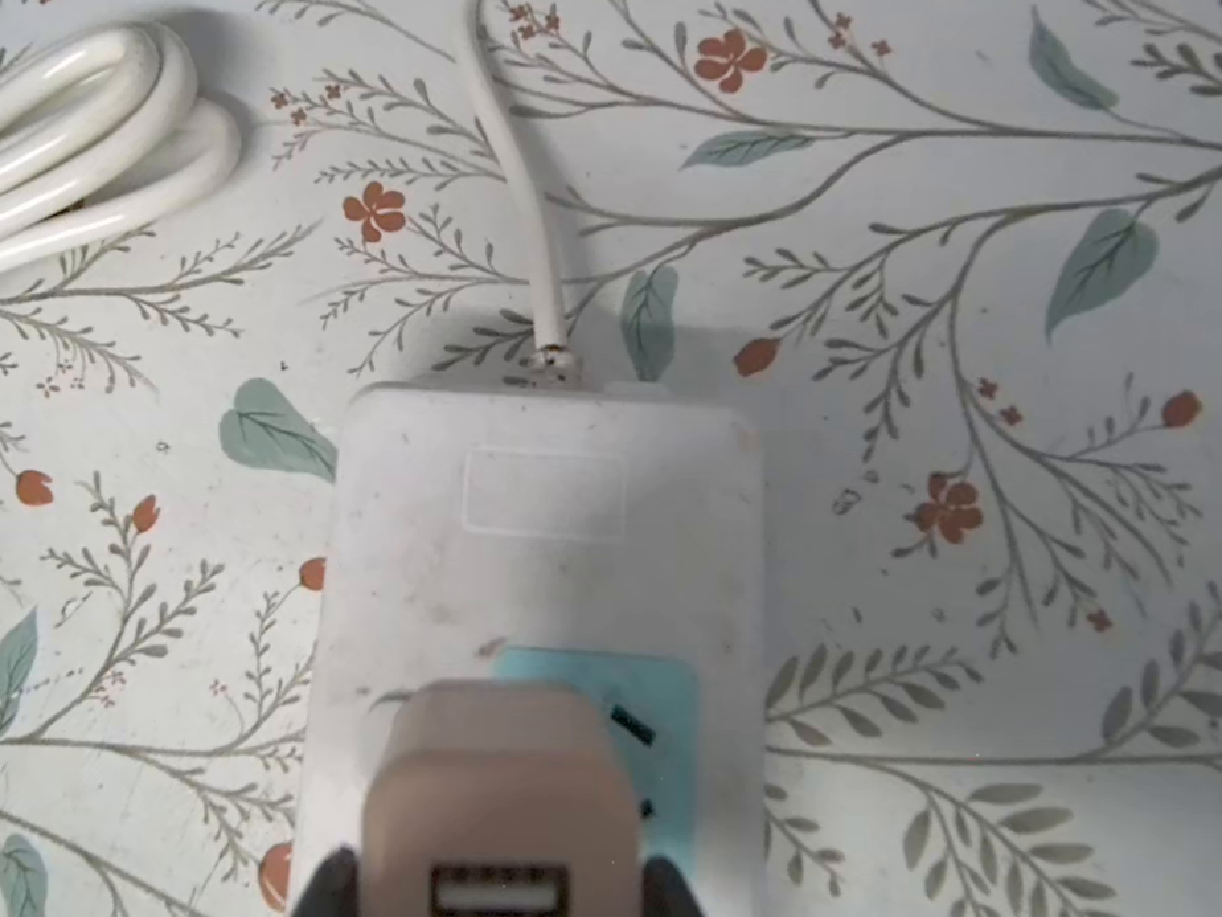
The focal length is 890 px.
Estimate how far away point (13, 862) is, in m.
0.183
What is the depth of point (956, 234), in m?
0.195
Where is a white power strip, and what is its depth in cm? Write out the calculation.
Pixel: (544, 543)
Edge pixels: (314, 661), (762, 698)
Size in pixels = √((762 - 314)² + (698 - 661)²) = 450 px
True size ≈ 7.7 cm
Distance = focal length × true size / size in pixels = 890 × 7.7 / 450 = 15.2 cm
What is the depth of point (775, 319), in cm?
19.4
